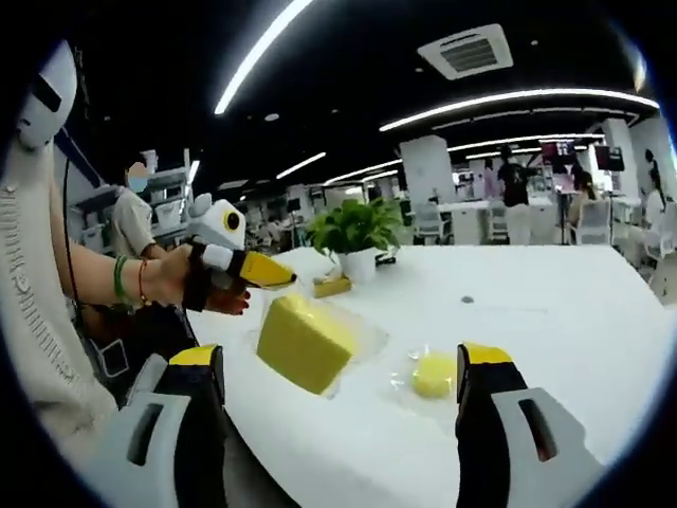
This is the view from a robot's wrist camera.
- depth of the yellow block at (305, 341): 18 centimeters
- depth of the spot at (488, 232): 278 centimeters
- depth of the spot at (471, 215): 273 centimeters
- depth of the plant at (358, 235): 81 centimeters
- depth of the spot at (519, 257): 69 centimeters
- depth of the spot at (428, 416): 24 centimeters
